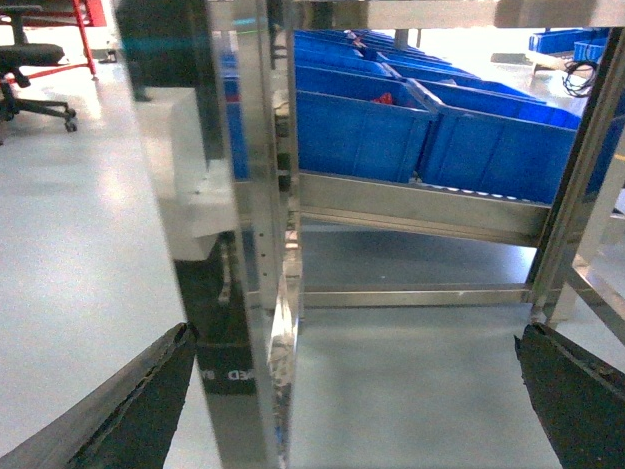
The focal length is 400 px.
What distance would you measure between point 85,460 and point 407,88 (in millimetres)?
1075

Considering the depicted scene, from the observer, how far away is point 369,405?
730 millimetres

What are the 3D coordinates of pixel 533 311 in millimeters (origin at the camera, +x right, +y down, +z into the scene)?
(523, 183, 933)

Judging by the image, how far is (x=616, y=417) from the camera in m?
0.069

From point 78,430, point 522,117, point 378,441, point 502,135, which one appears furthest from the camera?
point 522,117

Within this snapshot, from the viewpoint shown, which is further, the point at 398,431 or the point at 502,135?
the point at 502,135

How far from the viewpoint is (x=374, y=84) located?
108.3cm

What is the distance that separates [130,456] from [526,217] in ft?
3.117

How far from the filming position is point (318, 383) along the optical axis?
773mm

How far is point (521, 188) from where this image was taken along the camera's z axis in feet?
3.001

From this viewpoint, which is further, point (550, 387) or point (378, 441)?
point (378, 441)

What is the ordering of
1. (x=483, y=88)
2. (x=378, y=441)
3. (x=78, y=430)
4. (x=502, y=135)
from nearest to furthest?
(x=78, y=430)
(x=378, y=441)
(x=502, y=135)
(x=483, y=88)

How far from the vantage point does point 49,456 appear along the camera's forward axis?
0.062m

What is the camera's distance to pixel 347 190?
0.845 meters

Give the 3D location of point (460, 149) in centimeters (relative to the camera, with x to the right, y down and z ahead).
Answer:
(31.6, -18.2, 85.6)

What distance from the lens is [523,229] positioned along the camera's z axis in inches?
35.08

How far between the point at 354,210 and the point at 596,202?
45.4cm

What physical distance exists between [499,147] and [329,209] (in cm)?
38.9

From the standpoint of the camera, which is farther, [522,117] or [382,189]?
[522,117]

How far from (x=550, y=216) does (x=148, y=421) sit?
92.8 centimetres

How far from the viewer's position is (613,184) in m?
0.706

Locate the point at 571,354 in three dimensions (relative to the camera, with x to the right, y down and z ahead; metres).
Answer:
(0.054, 0.025, 0.082)

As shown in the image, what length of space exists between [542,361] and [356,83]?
3.573ft
